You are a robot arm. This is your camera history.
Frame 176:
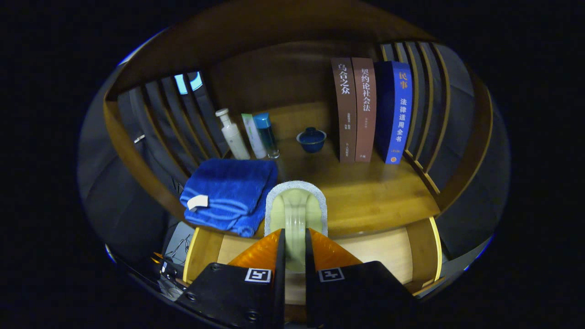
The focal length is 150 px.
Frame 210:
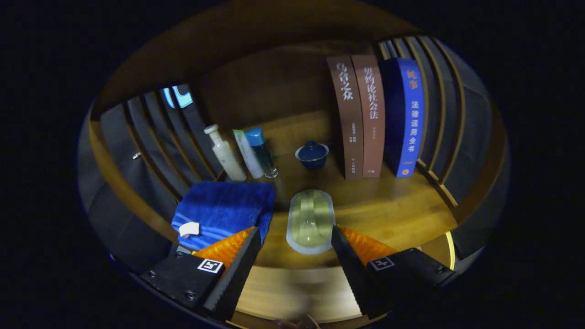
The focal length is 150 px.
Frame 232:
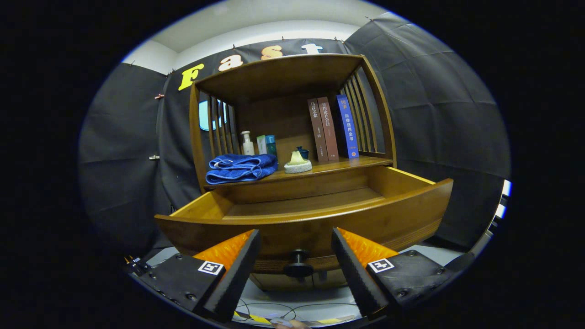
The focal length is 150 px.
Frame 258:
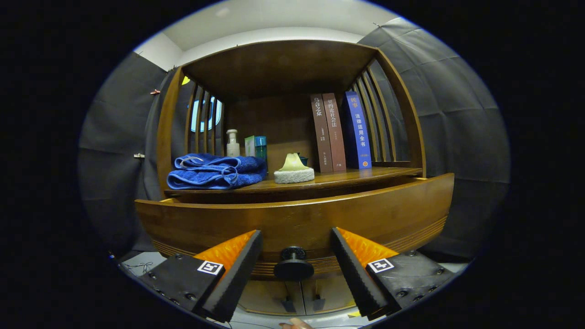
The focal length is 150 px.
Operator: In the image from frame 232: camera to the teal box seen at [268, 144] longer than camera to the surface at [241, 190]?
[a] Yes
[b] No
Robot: a
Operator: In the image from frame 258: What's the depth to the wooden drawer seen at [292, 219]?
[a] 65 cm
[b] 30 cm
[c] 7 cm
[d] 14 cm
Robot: d
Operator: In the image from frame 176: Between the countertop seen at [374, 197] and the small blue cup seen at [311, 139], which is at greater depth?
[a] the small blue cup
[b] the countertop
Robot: a
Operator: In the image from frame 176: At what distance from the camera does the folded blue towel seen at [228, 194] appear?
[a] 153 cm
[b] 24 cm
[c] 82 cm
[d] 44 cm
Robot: b
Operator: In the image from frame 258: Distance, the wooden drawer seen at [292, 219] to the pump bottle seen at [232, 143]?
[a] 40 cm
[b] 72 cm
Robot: a
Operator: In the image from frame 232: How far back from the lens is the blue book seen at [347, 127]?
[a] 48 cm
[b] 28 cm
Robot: a
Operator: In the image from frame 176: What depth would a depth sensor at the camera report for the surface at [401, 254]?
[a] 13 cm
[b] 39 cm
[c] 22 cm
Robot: c
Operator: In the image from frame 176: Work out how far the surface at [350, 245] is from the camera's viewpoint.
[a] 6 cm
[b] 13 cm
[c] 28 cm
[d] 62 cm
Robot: c
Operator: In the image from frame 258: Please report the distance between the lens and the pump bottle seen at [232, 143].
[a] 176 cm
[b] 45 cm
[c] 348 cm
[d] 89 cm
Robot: b
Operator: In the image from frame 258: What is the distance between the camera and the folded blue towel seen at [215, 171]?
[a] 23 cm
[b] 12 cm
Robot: a
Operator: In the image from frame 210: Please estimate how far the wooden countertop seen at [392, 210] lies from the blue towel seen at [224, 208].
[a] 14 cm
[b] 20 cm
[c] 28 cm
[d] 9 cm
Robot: c
